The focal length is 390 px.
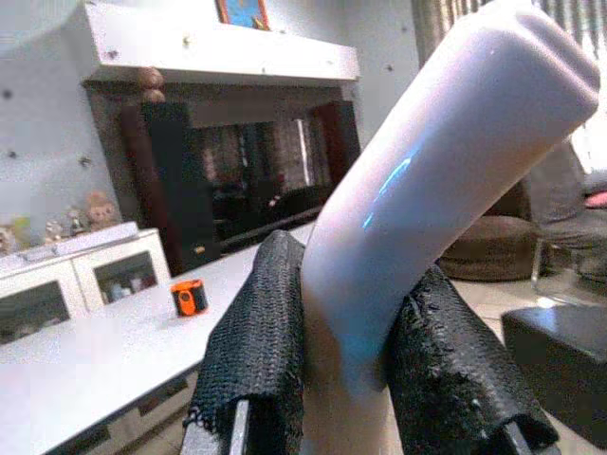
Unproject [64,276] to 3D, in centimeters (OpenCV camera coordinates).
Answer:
(-77.5, 16.4, 122.7)

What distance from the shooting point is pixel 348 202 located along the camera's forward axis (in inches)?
2.67

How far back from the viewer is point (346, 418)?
3.14 inches

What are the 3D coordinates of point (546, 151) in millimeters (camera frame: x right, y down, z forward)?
(41, -13, 64)

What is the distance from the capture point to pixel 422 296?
6.9cm

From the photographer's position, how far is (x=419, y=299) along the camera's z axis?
0.069 meters

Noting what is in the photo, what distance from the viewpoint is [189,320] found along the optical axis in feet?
2.966

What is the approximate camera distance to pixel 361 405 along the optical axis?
78mm

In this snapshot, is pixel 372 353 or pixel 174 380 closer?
pixel 372 353

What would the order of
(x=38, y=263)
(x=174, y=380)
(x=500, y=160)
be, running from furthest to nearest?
(x=38, y=263), (x=174, y=380), (x=500, y=160)

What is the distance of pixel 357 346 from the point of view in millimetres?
70

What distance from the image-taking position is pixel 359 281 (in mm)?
66

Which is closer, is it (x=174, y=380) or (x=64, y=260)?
(x=174, y=380)

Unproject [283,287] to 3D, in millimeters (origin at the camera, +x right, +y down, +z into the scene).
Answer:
(-4, 11, 70)

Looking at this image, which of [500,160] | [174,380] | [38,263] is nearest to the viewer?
[500,160]

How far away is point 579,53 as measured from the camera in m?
0.062

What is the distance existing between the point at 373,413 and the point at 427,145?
0.186ft

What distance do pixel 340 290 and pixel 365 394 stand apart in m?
0.025

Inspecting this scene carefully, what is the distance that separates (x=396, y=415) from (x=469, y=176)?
0.045 m

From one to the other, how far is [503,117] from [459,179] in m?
0.011

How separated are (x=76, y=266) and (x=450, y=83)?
1.429 metres

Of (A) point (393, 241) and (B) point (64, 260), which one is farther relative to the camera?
(B) point (64, 260)
